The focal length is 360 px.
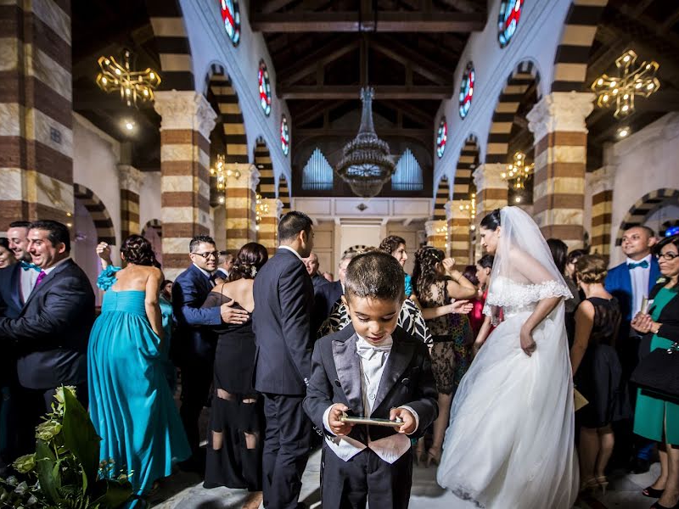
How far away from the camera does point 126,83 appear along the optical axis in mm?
5676

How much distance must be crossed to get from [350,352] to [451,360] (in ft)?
6.19

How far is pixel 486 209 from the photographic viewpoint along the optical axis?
9.01m

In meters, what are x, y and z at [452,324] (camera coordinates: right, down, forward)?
(0.93, 0.57, 2.94)

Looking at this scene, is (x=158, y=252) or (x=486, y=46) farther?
(x=158, y=252)

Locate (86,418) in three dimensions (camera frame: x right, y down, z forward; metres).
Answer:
(-0.86, 0.56, 1.27)

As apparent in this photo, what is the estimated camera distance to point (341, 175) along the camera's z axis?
430 inches

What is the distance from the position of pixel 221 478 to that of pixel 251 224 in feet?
22.9

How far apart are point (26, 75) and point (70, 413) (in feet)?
10.3

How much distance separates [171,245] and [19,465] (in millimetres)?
4992

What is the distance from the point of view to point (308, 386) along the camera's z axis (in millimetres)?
1417

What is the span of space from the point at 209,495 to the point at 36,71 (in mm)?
3515

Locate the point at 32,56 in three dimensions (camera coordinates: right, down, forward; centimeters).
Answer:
(-246, -159, 301)

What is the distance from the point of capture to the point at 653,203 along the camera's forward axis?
969cm

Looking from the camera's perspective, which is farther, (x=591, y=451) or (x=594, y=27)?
(x=594, y=27)

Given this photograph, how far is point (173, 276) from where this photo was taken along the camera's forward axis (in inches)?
223

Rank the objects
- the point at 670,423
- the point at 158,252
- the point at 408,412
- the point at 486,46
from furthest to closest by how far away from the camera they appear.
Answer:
the point at 158,252 > the point at 486,46 > the point at 670,423 > the point at 408,412

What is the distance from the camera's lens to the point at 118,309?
2.36 m

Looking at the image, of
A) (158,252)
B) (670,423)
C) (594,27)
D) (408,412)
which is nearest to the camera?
(408,412)

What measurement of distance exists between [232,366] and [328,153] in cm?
1589

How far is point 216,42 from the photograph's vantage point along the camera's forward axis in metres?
6.83

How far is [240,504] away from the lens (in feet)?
7.65
